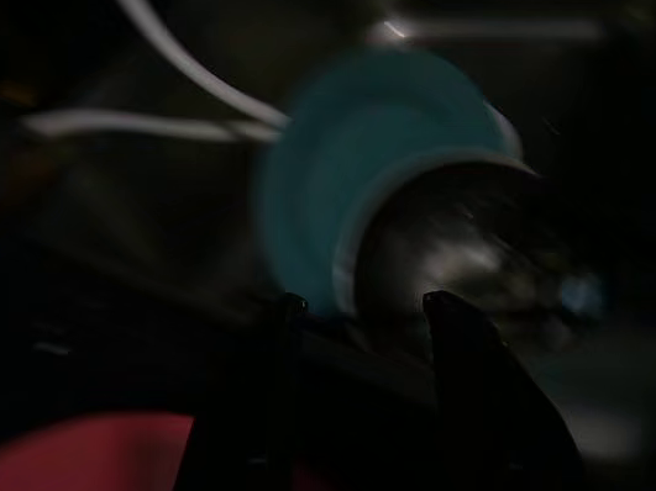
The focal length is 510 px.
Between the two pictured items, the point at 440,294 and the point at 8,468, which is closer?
the point at 440,294

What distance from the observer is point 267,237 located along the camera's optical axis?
302 millimetres

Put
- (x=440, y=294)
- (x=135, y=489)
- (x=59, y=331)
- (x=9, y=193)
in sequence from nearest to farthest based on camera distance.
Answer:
(x=440, y=294), (x=135, y=489), (x=59, y=331), (x=9, y=193)

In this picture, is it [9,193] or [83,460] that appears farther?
[9,193]

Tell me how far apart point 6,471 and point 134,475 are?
0.147ft

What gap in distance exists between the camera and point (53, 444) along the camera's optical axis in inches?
6.49

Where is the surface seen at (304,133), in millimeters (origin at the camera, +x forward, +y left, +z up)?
(312, 14, 70)

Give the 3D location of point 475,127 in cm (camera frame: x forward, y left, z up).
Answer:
(32.4, -9.6, 7.7)

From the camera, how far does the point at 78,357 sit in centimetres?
20.6

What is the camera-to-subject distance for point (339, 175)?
0.321m

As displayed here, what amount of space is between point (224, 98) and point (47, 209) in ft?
0.472

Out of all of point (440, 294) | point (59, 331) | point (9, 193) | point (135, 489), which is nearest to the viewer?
point (440, 294)

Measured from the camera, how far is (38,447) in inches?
6.50

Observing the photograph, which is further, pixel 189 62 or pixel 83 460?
pixel 189 62

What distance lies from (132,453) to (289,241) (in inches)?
6.53

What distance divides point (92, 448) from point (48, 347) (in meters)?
0.072

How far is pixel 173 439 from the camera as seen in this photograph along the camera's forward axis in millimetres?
161

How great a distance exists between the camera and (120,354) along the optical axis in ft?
0.657

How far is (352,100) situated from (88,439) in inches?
9.41

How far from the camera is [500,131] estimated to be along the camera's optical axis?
324 millimetres

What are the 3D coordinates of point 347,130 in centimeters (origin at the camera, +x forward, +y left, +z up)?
(32.1, -1.3, 7.4)

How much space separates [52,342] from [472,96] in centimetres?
27.5

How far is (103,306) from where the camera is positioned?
224mm
